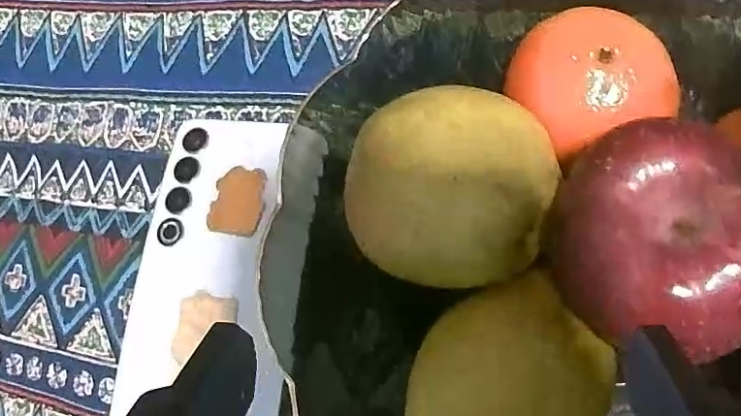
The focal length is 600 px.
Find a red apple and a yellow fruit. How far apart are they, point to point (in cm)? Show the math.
Red apple: at (663, 220), depth ≈ 14.3 cm
Yellow fruit: at (453, 172), depth ≈ 17.1 cm
Gap across the image ≈ 5.4 cm
Depth gap = 17.1 - 14.3 = 2.8 cm
Distance = sqrt(gap across the image^2 + depth gap^2) = sqrt(5.4^2 + 2.8^2) = 6.1 cm
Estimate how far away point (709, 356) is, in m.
0.14
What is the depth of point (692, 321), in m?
0.14
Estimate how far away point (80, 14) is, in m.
0.28
